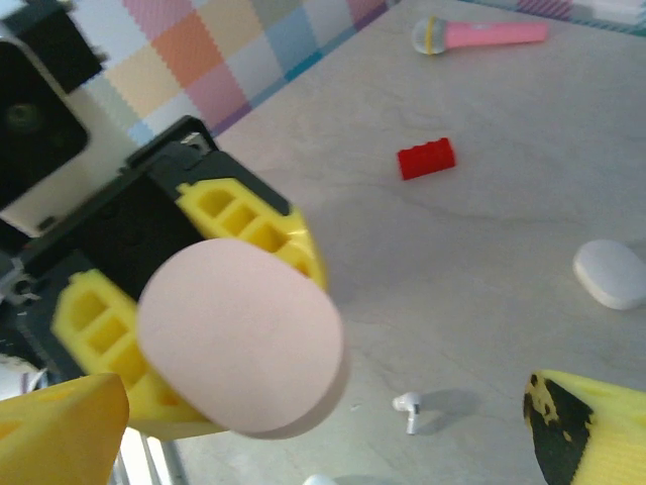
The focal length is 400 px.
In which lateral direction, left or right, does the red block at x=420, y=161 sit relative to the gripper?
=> It's right for the red block at x=420, y=161.
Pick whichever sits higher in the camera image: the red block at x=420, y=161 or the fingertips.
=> The red block at x=420, y=161 is higher in the camera image.
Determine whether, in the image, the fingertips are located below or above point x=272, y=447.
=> The fingertips appear above point x=272, y=447 in the image.
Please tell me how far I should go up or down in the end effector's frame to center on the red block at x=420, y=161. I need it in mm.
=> Shift 45 millimeters down.
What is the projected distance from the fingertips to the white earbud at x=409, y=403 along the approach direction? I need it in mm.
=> About 165 millimeters.
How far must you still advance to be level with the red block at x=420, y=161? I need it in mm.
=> Roughly 391 millimeters ahead of the tips.
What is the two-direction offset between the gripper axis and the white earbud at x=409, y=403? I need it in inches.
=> It's 2.8 inches right and 7.4 inches down.
